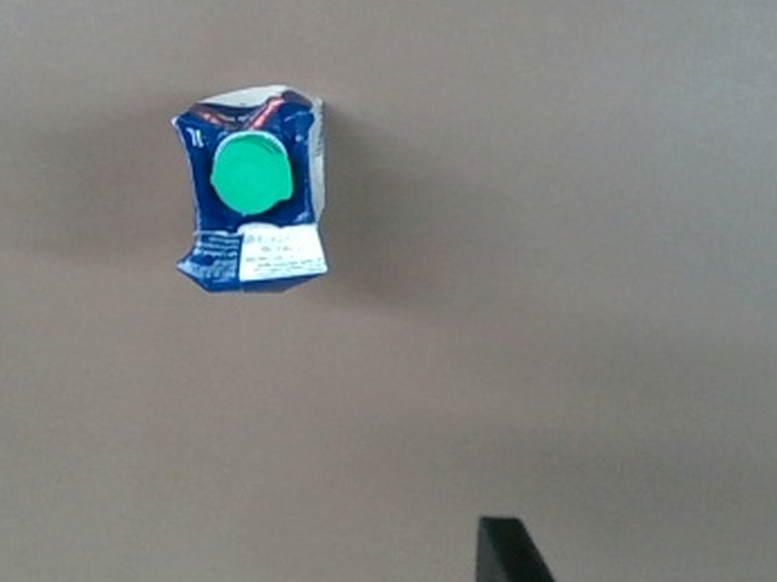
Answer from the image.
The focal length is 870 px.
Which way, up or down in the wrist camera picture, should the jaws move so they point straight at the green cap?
up

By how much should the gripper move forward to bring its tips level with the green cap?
approx. 0.197 metres

